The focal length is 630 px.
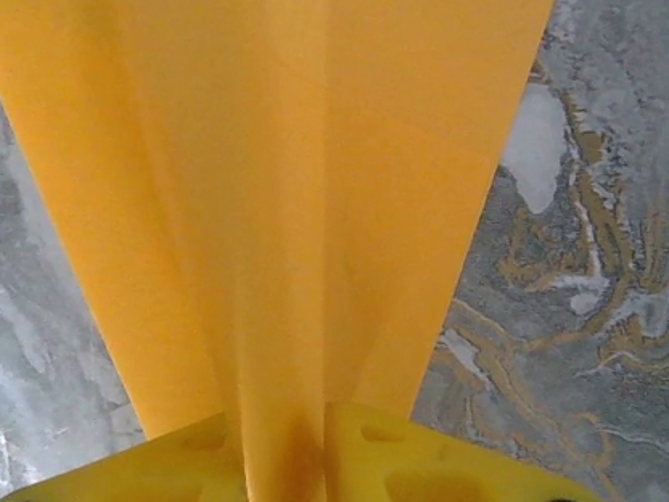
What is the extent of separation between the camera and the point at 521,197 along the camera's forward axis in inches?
4.23

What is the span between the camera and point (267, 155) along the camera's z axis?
10.2 cm

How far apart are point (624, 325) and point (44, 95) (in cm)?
10.4

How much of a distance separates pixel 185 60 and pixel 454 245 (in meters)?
0.05

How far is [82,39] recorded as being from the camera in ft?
0.33

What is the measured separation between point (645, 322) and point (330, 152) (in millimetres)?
60

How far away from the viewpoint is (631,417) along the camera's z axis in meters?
0.11

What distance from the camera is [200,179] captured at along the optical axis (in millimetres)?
102

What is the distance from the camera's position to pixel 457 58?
106mm

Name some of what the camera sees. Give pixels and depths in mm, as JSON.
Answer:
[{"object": "orange paper", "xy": [287, 102], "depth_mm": 102}]

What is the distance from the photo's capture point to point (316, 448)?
0.315ft

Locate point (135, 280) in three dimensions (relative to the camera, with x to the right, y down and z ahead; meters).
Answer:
(-0.033, 0.005, 0.102)

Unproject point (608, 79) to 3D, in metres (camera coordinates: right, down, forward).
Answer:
(0.047, -0.030, 0.109)

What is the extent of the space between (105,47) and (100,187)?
2.4 centimetres

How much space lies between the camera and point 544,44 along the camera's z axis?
108mm
